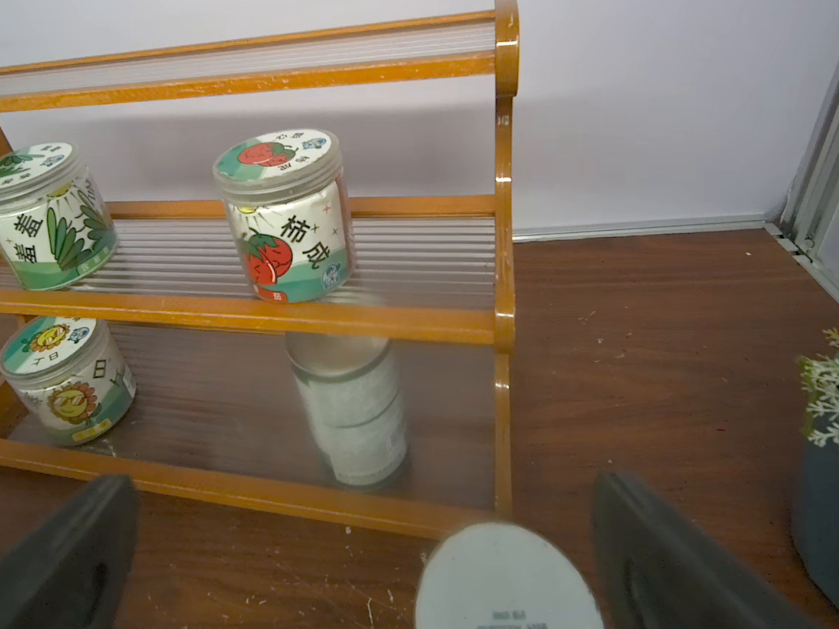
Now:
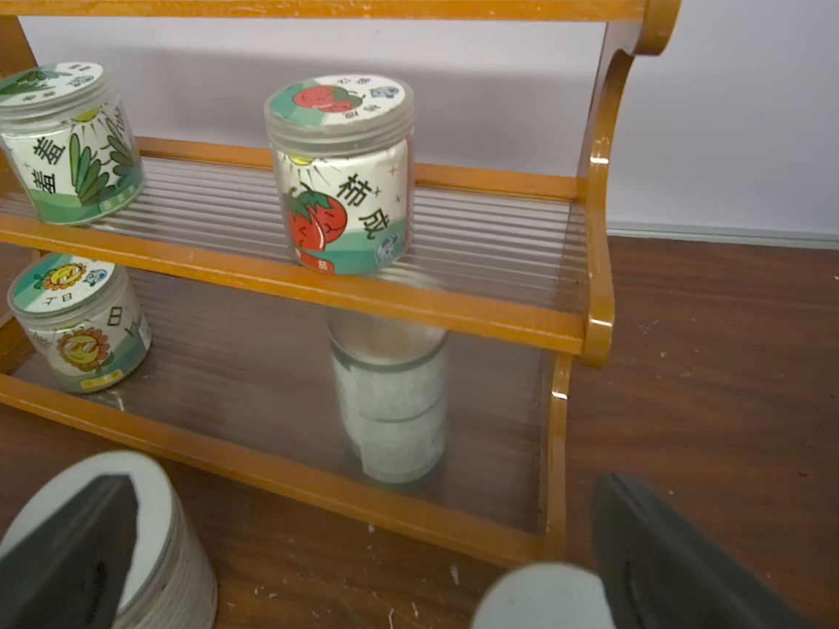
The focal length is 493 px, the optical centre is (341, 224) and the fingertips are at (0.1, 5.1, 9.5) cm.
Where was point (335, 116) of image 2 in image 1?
[272, 169]
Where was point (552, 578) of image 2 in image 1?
[486, 534]
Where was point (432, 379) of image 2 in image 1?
[382, 383]
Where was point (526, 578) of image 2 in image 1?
[465, 537]
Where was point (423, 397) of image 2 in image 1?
[376, 400]
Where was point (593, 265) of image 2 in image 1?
[499, 268]
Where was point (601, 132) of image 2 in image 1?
[501, 156]
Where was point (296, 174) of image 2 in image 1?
[244, 221]
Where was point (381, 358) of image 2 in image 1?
[334, 370]
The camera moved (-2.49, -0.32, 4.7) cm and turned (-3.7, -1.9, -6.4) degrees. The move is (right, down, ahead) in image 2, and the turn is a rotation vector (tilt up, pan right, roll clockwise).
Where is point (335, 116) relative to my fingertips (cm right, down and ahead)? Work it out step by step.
Match in image 1: (272, 169)
Lens distortion: small
Corrected for the turn = (272, 169) rotated by (3.7, 1.9, 6.4) degrees = (296, 130)
Disparity in x = 296 - 335 = -39 px
Pixels from centre = 296 - 341 = -45 px
Depth = (focal length * move right - pixels from centre * move ahead) / disparity = (493 * (-2.49) - (-45) * 4.7) / (-39) = (-1227.57 - (-211.5)) / (-39) = -1016.07 / (-39) = 26.1 cm
Right of the camera ~ -0.3 cm
Down from the camera ~ -5.4 cm
From the fingertips = (right, down, depth) - fingertips = (-0.3, -5.4, 26.1) - (0.1, 5.1, 9.5) = (-0.4, -10.5, 16.6) cm
Between the fingers? no
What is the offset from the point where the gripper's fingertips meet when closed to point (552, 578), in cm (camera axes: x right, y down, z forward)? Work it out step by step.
Match in image 1: (486, 534)
Lens distortion: small
Corrected for the turn = (486, 534) rotated by (3.7, 1.9, 6.4) degrees = (465, 508)
Disparity in x = 465 - 552 = -87 px
Pixels from centre = 465 - 341 = 124 px
Depth = (focal length * move right - pixels from centre * move ahead) / disparity = (493 * (-2.49) - 124 * 4.7) / (-87) = (-1227.57 - 582.8) / (-87) = -1810.37 / (-87) = 20.8 cm
Right of the camera ~ 8.9 cm
Down from the camera ~ 14.0 cm
From the fingertips = (right, down, depth) - fingertips = (8.9, 14.0, 20.8) - (0.1, 5.1, 9.5) = (8.8, 8.9, 11.3) cm
Between the fingers? no
